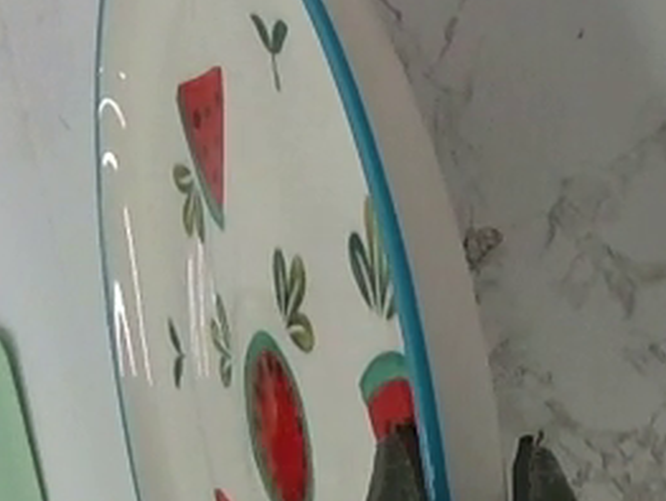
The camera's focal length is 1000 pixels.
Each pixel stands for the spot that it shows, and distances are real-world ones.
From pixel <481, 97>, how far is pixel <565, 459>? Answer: 0.076 metres
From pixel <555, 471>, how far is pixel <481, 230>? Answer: 0.088 metres
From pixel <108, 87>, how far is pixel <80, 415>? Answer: 0.126 metres
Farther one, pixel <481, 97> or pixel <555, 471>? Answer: pixel <481, 97>
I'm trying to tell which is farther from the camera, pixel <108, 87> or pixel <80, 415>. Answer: pixel <80, 415>
